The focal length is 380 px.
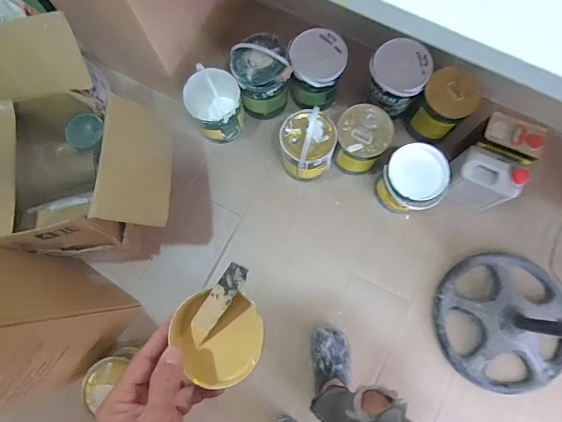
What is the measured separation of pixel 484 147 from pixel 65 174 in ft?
3.829

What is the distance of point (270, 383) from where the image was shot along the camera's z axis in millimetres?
1151

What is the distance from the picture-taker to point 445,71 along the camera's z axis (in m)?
1.120

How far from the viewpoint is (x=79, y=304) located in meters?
0.949

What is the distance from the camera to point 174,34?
1.083 m

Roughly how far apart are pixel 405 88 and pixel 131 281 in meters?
1.027

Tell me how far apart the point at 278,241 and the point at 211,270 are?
0.781ft

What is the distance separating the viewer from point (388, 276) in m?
1.197

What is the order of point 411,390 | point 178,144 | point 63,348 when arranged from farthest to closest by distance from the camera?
point 178,144 → point 411,390 → point 63,348

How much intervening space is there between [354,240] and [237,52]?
682mm

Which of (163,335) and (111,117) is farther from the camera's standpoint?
(111,117)

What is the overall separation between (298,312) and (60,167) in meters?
0.809

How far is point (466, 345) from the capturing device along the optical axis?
1120 millimetres

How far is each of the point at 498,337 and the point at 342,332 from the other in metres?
0.442

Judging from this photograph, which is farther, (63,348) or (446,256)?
(446,256)

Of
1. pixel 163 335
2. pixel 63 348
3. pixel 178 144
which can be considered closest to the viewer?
pixel 163 335

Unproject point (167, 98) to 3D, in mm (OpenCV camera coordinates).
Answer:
(-400, -397, 1346)

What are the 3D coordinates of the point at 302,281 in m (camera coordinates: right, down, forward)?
(0.070, 0.228, 1.227)

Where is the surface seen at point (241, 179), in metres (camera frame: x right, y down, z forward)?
(-0.130, -0.103, 1.258)

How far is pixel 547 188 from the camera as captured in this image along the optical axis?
1234 millimetres

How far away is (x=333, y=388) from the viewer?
40.39 inches

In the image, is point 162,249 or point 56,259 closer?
point 56,259

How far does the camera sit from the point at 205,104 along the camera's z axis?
50.96 inches
